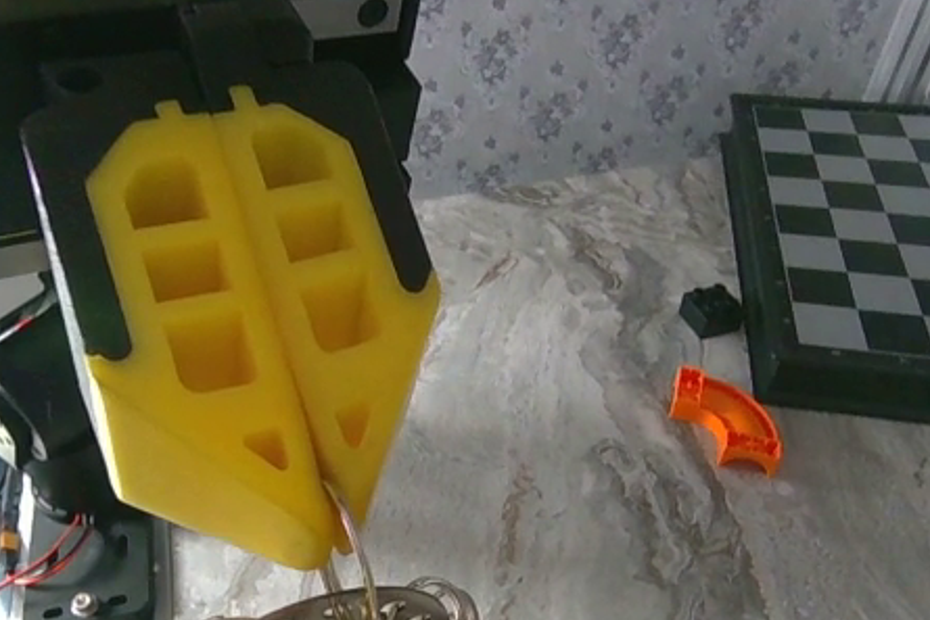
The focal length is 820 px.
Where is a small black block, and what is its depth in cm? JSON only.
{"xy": [711, 307], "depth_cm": 57.8}
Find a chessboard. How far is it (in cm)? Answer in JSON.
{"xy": [889, 280], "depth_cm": 55.5}
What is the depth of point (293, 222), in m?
0.118
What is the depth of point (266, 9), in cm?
12.9
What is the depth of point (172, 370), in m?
0.105
